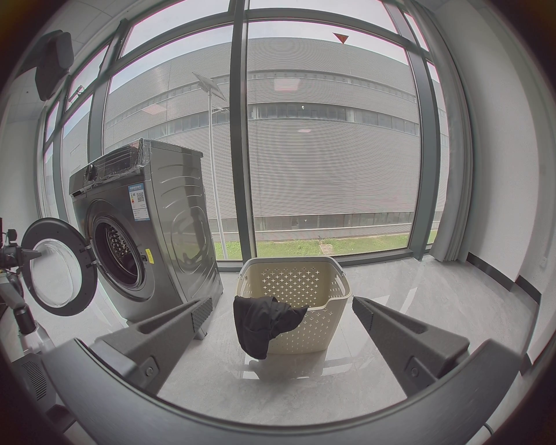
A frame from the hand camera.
Does the camera see the surface at column 249, row 149 from a shorter distance than the surface at column 349, row 227?
a. Yes b. No
=> a. Yes
Depth to the surface at column 142, row 180, please.
a. 26.4 inches b. 18.4 inches c. 12.8 inches
=> c. 12.8 inches
Of the surface at column 242, row 228 and the surface at column 299, row 249, which lies nearer to the camera?
a. the surface at column 299, row 249 b. the surface at column 242, row 228
=> b. the surface at column 242, row 228
Can you tell how far the surface at column 306, row 109 is from the camera?
a. 31.7 inches b. 14.7 inches c. 21.6 inches
=> a. 31.7 inches
